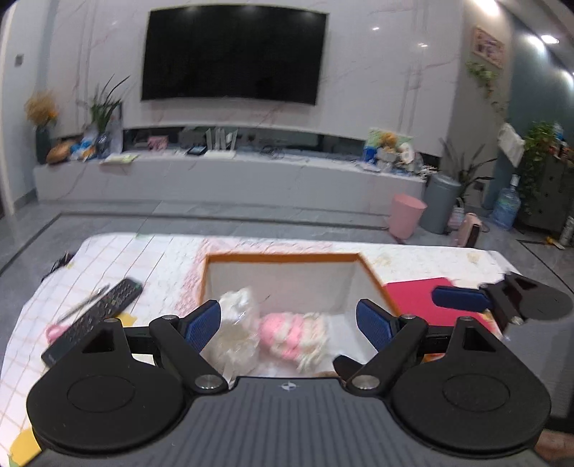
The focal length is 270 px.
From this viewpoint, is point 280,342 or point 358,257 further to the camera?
point 358,257

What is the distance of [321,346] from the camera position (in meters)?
0.312

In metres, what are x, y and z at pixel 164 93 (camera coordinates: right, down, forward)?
(-0.802, -0.961, 1.422)

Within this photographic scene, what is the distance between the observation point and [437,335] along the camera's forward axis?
85mm

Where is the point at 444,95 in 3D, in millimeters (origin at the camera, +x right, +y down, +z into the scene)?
(1250, -1164, 1644)

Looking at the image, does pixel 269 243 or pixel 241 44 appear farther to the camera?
pixel 241 44

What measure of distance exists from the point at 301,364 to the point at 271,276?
4.85 inches

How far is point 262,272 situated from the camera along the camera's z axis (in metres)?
0.354

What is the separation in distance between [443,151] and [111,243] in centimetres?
232.7

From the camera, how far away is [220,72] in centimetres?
140.7

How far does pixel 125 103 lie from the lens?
148.1 centimetres

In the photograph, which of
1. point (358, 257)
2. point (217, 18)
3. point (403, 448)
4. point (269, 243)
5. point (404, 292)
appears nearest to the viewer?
point (403, 448)

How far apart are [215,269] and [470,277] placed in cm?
58.6

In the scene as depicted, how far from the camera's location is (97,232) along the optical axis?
1249 mm

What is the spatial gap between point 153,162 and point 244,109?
694 millimetres

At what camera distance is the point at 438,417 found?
43mm

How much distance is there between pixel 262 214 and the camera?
5.366 feet

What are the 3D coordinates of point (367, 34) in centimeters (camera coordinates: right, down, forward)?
(55.8, -143.7, 139.9)

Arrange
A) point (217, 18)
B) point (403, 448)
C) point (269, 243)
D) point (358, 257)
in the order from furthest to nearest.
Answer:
point (217, 18)
point (269, 243)
point (358, 257)
point (403, 448)

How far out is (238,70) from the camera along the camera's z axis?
1.410m

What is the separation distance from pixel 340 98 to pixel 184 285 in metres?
1.706

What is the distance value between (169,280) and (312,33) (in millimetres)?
1667

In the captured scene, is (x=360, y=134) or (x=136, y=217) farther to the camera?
(x=360, y=134)
